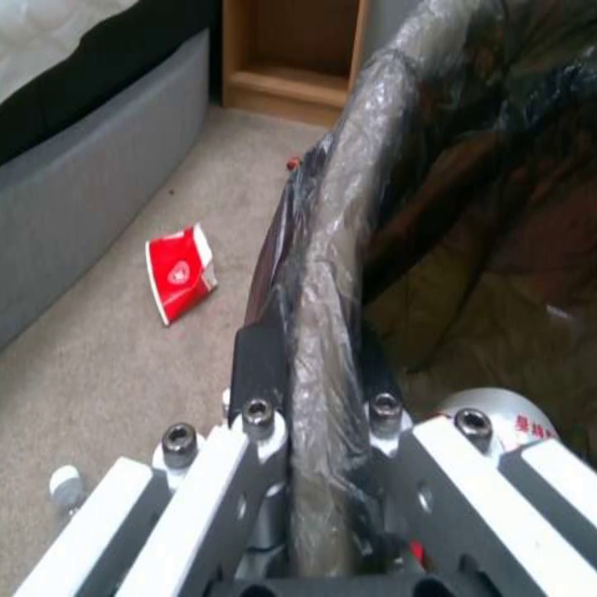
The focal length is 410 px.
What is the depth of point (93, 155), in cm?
63.0
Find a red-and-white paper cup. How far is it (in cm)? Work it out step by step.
Position in the image: (177, 258)
Endpoints: (168, 235), (194, 305)
Span in the image = sqrt((194 - 168)**2 + (305 - 235)**2) = 75 px
Physical span ~ 12.6 cm
Distance = focal length * physical span / span in the image = 410 * 12.6 / 75 = 68.9 cm
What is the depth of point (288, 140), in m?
1.073
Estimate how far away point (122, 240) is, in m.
0.740
